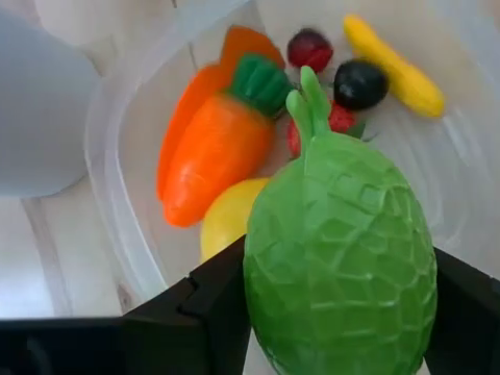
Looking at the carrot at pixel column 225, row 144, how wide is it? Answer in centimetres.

4

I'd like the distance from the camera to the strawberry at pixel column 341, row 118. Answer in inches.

7

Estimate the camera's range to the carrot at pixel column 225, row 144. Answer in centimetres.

17

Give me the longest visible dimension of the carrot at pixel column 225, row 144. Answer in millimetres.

99

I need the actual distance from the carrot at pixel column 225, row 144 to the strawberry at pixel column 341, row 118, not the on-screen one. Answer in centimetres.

6

